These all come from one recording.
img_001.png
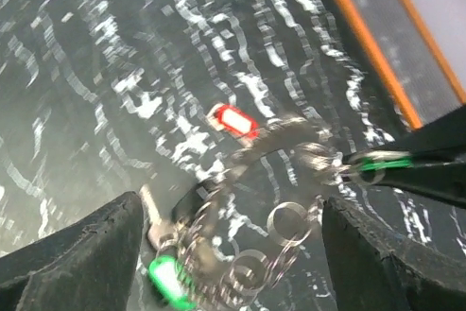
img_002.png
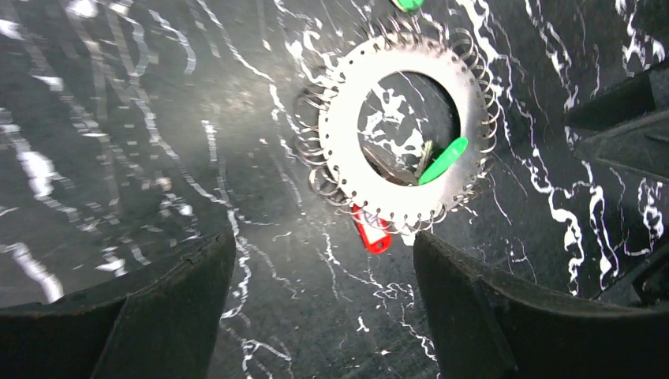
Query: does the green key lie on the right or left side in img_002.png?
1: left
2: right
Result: 2
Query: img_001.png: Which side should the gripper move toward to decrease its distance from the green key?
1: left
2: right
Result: 1
